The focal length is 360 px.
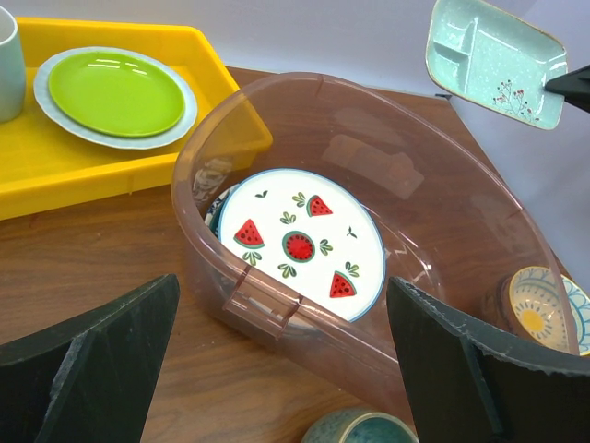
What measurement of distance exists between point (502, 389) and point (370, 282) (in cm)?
37.0

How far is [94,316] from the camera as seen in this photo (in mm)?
97

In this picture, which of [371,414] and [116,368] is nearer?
[116,368]

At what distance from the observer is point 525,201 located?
0.831 metres

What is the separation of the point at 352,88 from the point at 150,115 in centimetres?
25.4

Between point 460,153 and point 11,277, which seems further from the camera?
point 460,153

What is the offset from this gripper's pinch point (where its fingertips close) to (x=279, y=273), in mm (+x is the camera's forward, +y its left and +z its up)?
(248, 15, -30)

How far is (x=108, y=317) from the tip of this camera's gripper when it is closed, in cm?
6.8

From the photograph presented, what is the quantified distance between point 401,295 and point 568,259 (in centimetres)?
83.5

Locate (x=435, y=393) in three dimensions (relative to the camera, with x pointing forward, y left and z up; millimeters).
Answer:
(95, -36, -45)

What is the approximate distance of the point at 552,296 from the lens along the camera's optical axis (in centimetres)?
38.9

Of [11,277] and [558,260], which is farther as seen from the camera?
[558,260]

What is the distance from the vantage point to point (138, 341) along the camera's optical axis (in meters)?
0.111

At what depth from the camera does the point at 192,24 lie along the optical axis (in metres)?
0.573

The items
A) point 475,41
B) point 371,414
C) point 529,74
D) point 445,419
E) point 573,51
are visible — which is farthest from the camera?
point 573,51

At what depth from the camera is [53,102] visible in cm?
39.6

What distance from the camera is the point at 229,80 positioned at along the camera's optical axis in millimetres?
509

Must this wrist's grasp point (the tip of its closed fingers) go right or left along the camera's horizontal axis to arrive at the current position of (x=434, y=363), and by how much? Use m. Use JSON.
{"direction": "right", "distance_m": 0.044}

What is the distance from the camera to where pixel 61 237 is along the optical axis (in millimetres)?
363

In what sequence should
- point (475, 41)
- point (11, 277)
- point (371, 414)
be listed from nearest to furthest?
point (371, 414), point (11, 277), point (475, 41)

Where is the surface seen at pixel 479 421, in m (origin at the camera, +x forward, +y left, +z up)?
(0.072, -0.036, -0.040)

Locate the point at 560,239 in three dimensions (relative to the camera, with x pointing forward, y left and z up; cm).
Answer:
(77.4, -56.5, -3.2)

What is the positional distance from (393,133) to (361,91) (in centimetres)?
7.3

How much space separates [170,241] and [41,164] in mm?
162

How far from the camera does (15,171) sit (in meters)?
0.377

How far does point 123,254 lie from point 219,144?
0.521 feet

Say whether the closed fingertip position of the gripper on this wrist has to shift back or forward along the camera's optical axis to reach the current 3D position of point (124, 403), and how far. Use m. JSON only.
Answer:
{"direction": "back", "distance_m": 0.046}
